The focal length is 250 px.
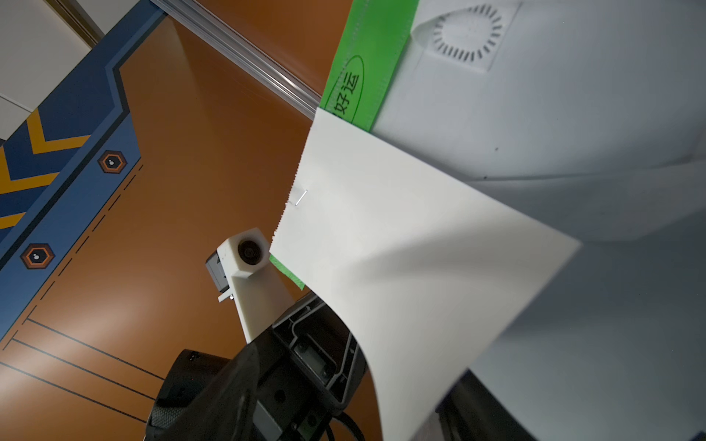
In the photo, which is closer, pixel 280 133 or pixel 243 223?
pixel 243 223

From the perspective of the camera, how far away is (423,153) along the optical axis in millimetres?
100

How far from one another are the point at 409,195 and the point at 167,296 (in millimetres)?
576

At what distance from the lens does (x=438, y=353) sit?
0.270 feet

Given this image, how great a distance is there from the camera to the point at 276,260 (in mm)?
161

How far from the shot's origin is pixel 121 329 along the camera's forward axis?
473 millimetres

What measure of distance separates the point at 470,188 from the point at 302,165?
0.09 metres

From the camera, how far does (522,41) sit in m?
0.08

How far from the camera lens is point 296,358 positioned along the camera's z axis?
0.502 feet

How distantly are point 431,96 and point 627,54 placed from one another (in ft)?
0.17

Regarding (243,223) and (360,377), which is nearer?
(360,377)

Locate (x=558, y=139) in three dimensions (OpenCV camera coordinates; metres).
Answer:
(0.065, -0.022, 0.076)

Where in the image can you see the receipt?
(401, 248)

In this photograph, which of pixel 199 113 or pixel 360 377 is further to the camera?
pixel 199 113

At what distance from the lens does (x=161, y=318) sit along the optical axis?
49.1 centimetres

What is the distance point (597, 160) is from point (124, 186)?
2.171 feet

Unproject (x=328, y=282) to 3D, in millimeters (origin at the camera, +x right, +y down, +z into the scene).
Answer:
(-9, 33, 132)

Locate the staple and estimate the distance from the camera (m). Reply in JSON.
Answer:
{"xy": [301, 197], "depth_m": 0.142}

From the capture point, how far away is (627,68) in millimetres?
65
